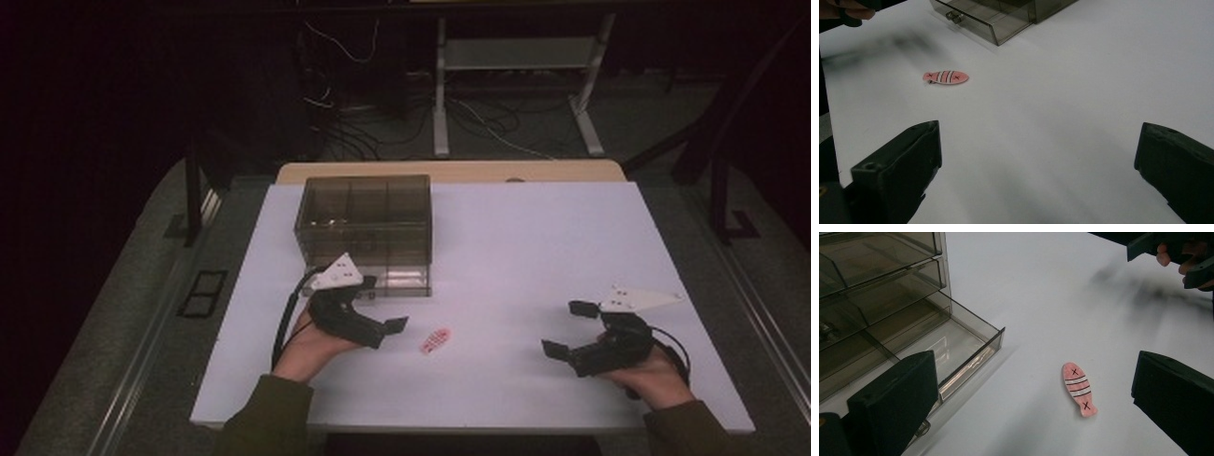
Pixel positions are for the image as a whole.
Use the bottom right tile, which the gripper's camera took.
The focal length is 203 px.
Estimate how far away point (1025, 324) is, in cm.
24.1
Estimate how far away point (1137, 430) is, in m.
0.17
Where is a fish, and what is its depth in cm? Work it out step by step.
Position in the image: (1078, 388)
Edge pixels: (1066, 364), (1094, 414)
Size in pixels = sqrt((1094 - 1066)^2 + (414 - 364)^2) = 57 px
Physical size ≈ 5.4 cm
Distance from the camera = focal length * physical size / size in pixels = 203 * 5.4 / 57 = 19.2 cm
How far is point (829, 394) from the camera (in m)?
0.15
